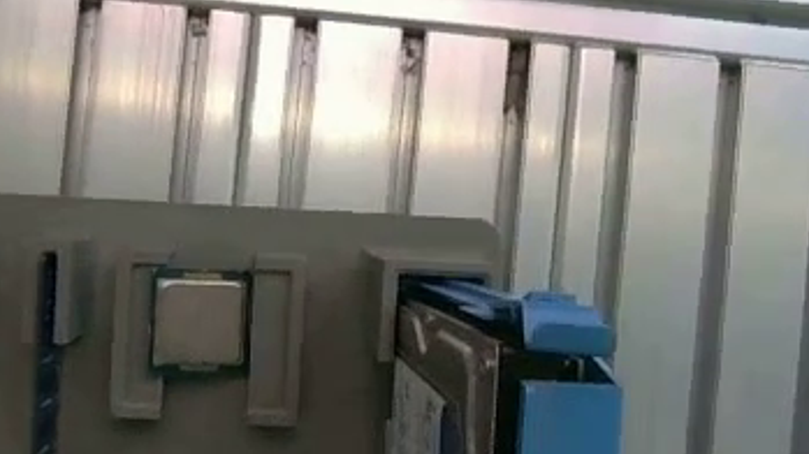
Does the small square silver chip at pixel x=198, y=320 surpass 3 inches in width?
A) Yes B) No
B
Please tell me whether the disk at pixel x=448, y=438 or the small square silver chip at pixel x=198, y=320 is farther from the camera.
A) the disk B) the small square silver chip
B
